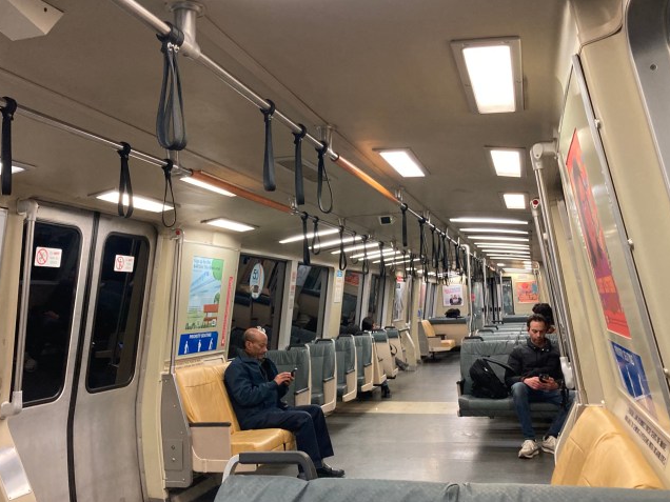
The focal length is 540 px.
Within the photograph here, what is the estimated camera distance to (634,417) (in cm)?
241

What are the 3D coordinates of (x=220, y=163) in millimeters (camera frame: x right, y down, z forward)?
(-848, -649, 4017)

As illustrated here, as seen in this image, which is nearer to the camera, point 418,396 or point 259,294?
point 259,294

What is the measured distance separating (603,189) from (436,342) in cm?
1370

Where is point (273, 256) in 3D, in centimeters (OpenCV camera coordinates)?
(-89, 8, 784)

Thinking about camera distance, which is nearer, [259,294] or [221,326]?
[221,326]

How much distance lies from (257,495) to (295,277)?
274 inches

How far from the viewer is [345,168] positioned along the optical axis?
370 cm

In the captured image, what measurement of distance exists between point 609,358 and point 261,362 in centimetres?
362

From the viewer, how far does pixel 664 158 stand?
1.63m

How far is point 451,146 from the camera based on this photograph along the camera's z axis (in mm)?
3916

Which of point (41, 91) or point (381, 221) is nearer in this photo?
point (41, 91)

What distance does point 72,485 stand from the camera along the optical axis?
4394mm

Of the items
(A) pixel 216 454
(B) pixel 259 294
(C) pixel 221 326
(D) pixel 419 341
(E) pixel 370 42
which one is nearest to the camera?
(E) pixel 370 42

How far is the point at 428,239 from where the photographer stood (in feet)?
31.8

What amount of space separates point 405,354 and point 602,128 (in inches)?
480

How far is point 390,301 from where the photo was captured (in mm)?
13959

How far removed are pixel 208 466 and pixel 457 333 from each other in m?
12.1

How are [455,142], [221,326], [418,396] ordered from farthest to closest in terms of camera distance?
[418,396]
[221,326]
[455,142]

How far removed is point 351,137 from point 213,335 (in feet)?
11.1

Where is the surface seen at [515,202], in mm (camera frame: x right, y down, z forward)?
(2083, -560, 6322)

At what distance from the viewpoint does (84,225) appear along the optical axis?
462cm

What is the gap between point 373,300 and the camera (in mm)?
13433
